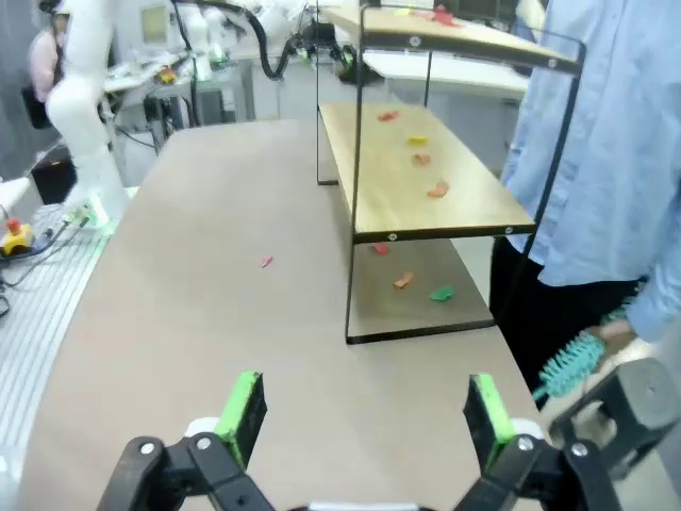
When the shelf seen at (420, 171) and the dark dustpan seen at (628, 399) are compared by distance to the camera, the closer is the shelf.
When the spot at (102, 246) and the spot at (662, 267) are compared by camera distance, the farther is the spot at (102, 246).
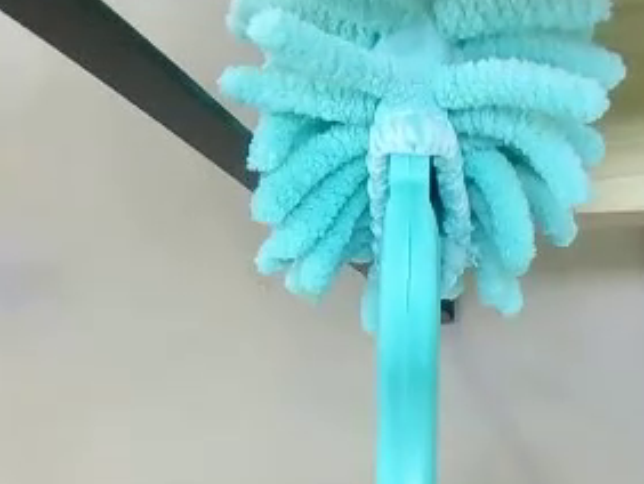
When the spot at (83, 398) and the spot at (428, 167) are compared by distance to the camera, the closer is the spot at (428, 167).
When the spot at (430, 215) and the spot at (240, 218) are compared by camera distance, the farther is the spot at (240, 218).
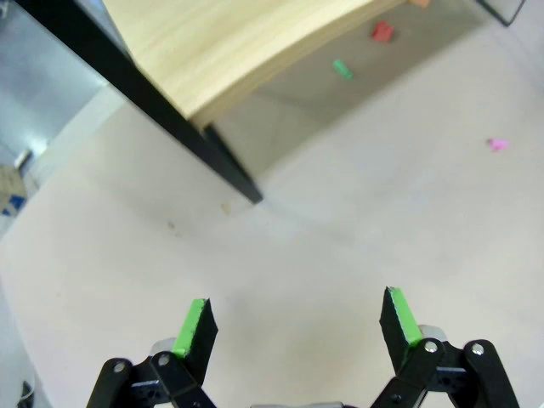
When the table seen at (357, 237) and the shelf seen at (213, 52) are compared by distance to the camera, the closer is the shelf.
